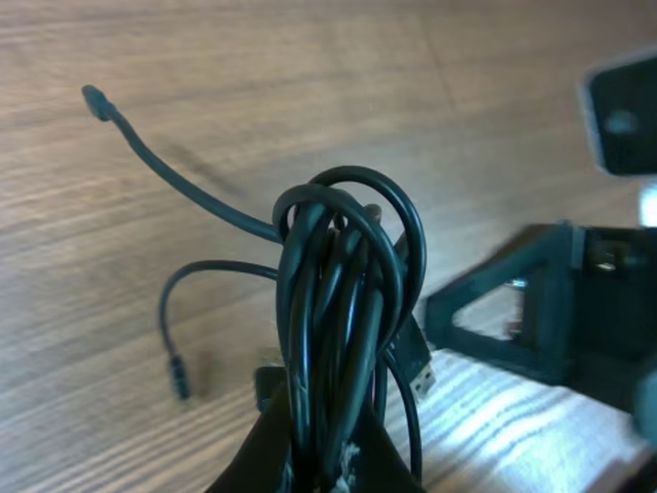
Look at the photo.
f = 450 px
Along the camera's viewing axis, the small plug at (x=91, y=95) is 25.8cm out.
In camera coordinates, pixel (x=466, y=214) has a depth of 36.5cm.
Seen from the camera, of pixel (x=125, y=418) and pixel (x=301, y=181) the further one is pixel (x=301, y=181).
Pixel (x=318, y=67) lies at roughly 33.4cm from the camera.
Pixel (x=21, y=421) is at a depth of 21.0cm.
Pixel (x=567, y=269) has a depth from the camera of 17.9cm.
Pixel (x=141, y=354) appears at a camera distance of 24.0cm.
